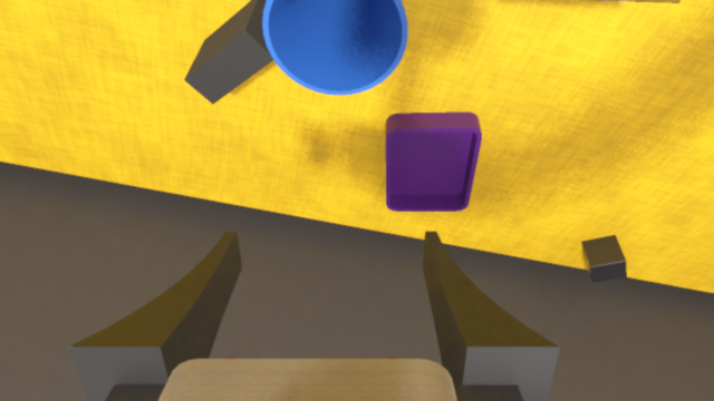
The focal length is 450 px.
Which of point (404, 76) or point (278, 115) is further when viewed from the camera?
point (278, 115)

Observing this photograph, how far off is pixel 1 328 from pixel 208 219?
0.707 feet

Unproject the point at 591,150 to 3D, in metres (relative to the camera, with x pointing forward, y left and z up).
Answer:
(0.436, -0.227, 0.048)

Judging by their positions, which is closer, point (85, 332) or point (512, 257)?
point (85, 332)

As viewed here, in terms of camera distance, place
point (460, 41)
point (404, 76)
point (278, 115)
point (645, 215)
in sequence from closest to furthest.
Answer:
point (460, 41) → point (404, 76) → point (278, 115) → point (645, 215)

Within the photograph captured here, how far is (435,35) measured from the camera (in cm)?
35.3

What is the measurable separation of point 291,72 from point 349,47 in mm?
51

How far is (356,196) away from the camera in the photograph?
19.74 inches

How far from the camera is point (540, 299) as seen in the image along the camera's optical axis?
0.58 metres

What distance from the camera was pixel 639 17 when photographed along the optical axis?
1.101 ft

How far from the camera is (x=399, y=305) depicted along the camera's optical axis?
528 millimetres

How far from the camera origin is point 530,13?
1.107ft

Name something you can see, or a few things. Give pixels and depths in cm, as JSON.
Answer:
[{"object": "box", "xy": [231, 54], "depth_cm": 30.9}, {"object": "tray", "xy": [431, 160], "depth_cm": 45.1}, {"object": "block", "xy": [605, 258], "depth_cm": 51.9}]

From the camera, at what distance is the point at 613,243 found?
0.53 meters

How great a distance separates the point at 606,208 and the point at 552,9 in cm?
25.9

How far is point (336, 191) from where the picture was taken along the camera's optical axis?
49.6 cm

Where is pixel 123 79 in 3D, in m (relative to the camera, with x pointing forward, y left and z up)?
(0.398, 0.206, 0.107)

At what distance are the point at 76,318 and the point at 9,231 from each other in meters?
0.13
